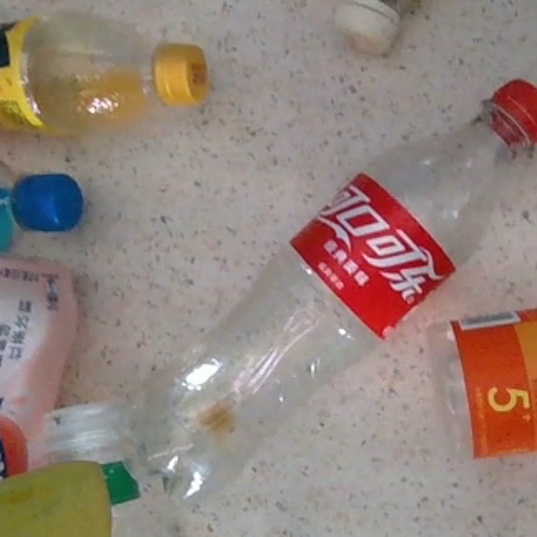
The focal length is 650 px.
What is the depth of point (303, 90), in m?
0.35
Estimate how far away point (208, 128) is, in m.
0.36
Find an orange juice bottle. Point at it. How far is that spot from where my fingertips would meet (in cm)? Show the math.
Where the fingertips would meet: pixel (336, 493), depth ≈ 9.3 cm
Orange juice bottle: pixel (67, 73), depth ≈ 33.0 cm
Forward = object depth - fingertip depth = 33.0 - 9.3 = 23.7 cm
Right of the fingertips ≈ -13.3 cm
Down from the fingertips ≈ -12.5 cm
Distance = √(forward² + right² + down²) = √(23.7² + (-13.3)² + (-12.5)²) = 29.9 cm
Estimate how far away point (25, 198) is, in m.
0.32
